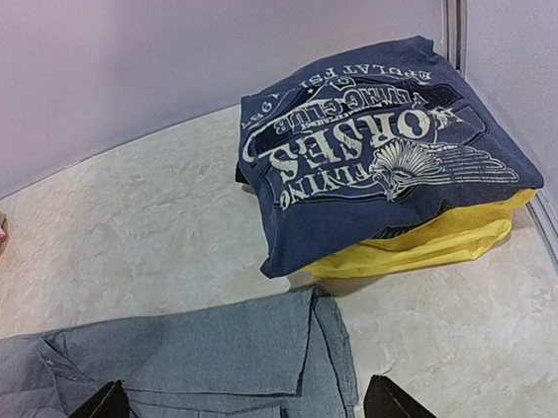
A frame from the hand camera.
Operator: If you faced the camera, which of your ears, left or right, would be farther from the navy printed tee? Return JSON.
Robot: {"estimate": "right"}
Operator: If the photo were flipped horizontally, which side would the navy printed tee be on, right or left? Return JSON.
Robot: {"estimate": "left"}
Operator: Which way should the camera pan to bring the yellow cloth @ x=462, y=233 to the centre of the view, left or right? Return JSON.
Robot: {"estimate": "right"}
